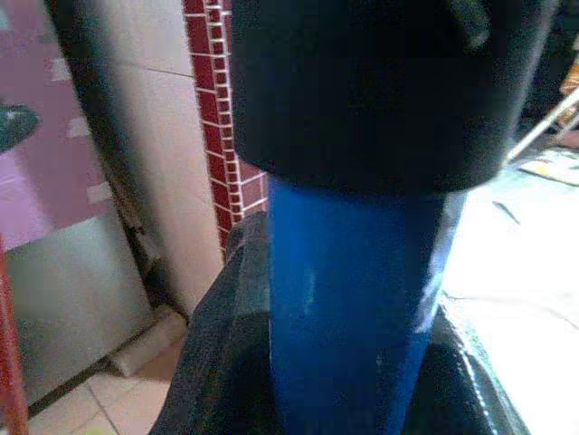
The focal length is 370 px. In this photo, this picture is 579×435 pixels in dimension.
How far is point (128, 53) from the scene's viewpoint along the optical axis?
0.651 meters

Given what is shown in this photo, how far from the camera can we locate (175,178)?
0.744m

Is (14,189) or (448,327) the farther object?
(14,189)

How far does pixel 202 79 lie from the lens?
0.528 meters

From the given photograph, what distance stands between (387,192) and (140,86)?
28.97 inches

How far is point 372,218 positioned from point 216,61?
1.638ft

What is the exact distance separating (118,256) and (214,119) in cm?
48.6

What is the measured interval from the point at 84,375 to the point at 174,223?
1.450ft

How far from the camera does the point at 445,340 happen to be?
0.060 metres

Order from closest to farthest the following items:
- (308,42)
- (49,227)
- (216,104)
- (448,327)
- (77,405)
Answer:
(308,42), (448,327), (216,104), (49,227), (77,405)

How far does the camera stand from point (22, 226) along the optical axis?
0.656m

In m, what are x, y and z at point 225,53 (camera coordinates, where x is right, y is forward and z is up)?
(-0.083, 0.483, 0.214)

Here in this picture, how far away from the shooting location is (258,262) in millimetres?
67

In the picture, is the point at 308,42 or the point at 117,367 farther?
the point at 117,367

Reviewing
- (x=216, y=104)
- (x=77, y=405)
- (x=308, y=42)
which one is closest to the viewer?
(x=308, y=42)

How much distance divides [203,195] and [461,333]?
0.642 metres

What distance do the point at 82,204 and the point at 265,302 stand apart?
0.781 meters

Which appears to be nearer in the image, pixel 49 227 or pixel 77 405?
pixel 49 227

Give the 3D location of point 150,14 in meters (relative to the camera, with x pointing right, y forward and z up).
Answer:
(-0.210, 0.556, 0.306)

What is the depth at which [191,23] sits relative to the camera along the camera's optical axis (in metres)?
0.494

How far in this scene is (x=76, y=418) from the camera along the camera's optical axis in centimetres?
86.9

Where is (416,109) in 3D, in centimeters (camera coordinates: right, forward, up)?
(1.5, 4.1, 1.2)

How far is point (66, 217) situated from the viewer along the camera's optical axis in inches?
28.05
